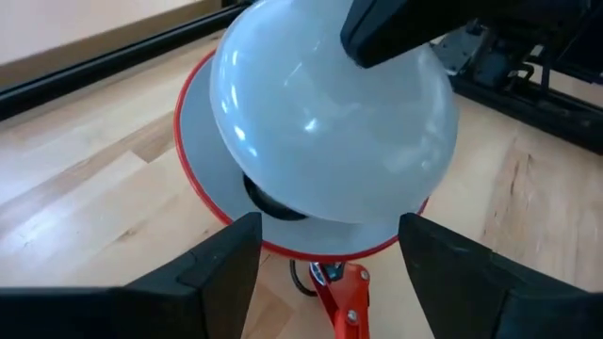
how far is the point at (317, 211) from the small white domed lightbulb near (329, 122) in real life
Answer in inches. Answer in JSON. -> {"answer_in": 1.1}
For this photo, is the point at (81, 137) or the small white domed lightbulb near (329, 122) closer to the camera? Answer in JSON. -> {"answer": "small white domed lightbulb near (329, 122)"}
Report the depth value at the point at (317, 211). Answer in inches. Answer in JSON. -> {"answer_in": 3.8}
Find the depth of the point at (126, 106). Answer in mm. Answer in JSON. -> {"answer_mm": 326}
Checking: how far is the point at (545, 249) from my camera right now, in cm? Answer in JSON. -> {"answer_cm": 26.1}
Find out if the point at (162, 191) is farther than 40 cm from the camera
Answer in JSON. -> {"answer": false}
